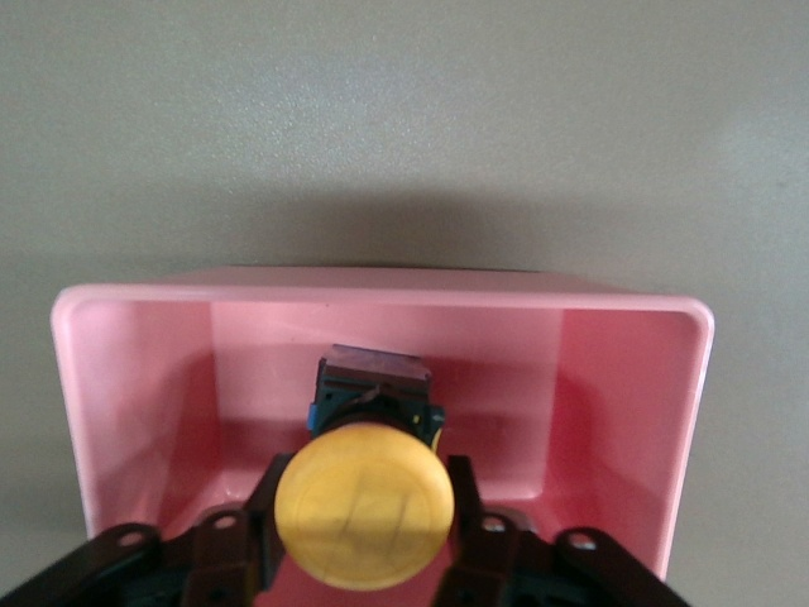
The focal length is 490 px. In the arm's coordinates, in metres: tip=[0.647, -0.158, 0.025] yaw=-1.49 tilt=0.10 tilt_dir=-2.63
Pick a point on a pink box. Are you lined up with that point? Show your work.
Pink box: at (139, 378)
Where the gripper would land: (375, 483)
Gap right in the image ≈ -0.059 m
Gap up in the image ≈ 0.048 m
Image right, in the arm's axes = (cos(yaw), sin(yaw)) = (cos(-1.49), sin(-1.49)) = (0.081, -0.997)
Image up, in the arm's axes = (-sin(yaw), cos(yaw)) = (0.997, 0.081)
Move = gap right × image right + gap up × image up = -0.059 × (0.081, -0.997) + 0.048 × (0.997, 0.081) = (0.043, 0.063) m
New position = tip + move = (0.647, -0.158) + (0.043, 0.063) = (0.690, -0.095) m
Length of the move = √(0.043² + 0.063²) = 0.076 m
Lined up (within 0.02 m)? 0.076 ≥ 0.02, so no
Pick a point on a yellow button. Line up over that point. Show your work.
Yellow button: at (363, 506)
Where the gripper would land: (375, 483)
Gap right in the image ≈ -0.001 m
Gap up in the image ≈ 0.025 m, ignoring height (the point only appears below the landing spot because of the viewpoint)
Image right, in the arm's axes = (cos(yaw), sin(yaw)) = (cos(-1.49), sin(-1.49)) = (0.081, -0.997)
Image up, in the arm's axes = (-sin(yaw), cos(yaw)) = (0.997, 0.081)
Move = gap right × image right + gap up × image up = -0.001 × (0.081, -0.997) + 0.025 × (0.997, 0.081) = (0.025, 0.003) m
New position = tip + move = (0.647, -0.158) + (0.025, 0.003) = (0.672, -0.155) m
Length of the move = √(0.025² + 0.003²) = 0.025 m
Lined up already (within 0.02 m)? 0.025 ≥ 0.02, so no
